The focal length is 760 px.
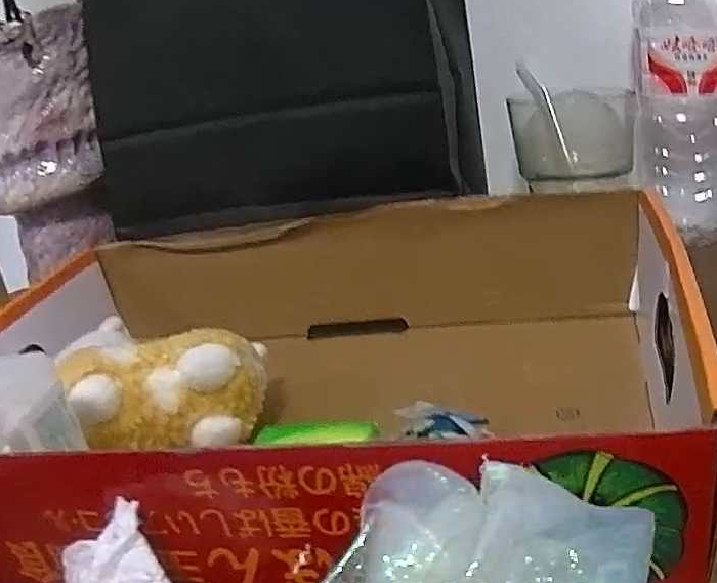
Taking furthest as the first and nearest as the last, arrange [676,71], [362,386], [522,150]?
[522,150]
[676,71]
[362,386]

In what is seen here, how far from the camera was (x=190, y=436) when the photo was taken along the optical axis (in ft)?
1.05

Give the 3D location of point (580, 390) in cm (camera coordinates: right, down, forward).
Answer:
(10.1, 4.5, 33.5)

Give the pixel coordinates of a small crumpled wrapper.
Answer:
(440, 422)

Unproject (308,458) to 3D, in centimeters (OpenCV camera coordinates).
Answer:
(-1.4, 4.3, 19.7)

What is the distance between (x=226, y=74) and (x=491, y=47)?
19.2 centimetres

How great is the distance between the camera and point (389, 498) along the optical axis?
5.46 inches

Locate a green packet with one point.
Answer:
(315,430)

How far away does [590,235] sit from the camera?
1.268 ft

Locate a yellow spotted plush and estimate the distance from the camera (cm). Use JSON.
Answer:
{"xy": [174, 388], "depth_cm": 31.9}

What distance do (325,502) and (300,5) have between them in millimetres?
348

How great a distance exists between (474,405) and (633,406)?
72 millimetres

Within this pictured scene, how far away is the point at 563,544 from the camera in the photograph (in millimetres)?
122

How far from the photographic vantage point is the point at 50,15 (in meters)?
0.53

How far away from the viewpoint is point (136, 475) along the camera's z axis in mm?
215

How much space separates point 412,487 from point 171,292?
34.7 cm

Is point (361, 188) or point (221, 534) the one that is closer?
point (221, 534)

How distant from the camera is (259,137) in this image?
49.7cm

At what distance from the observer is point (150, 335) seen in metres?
0.48

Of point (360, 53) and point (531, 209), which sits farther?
point (360, 53)
